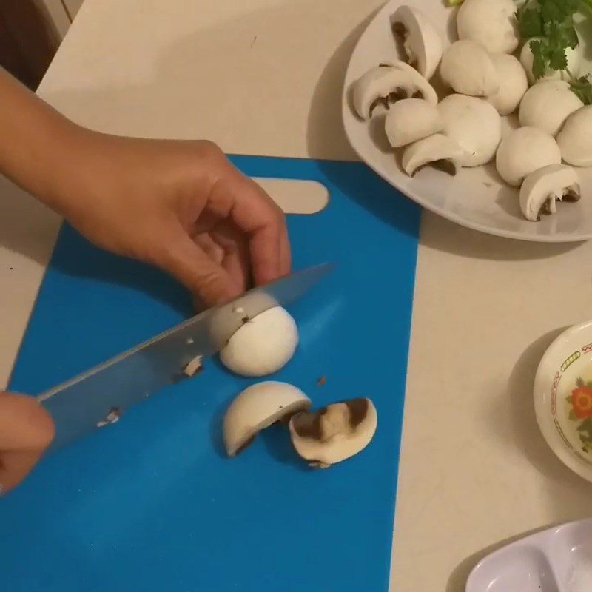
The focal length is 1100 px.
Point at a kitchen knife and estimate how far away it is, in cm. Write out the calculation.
Pixel: (162, 359)
Opposite edges: (55, 421), (328, 263)
Size in the image = √((328 − 55)² + (421 − 263)²) = 315 px
True size ≈ 17.8 cm
Distance from the camera = focal length × true size ÷ size in the image = 1100 × 17.8 ÷ 315 = 62.2 cm
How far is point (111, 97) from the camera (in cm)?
78.6
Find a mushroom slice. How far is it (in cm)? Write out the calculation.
Pixel: (334, 431)
Opposite edges: (294, 447), (377, 415)
Size in the image = √((377 − 294)² + (447 − 415)²) = 89 px
True size ≈ 4.9 cm
Distance from the camera = focal length × true size ÷ size in the image = 1100 × 4.9 ÷ 89 = 60.6 cm
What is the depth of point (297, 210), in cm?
71.5
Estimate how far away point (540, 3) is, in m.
0.69
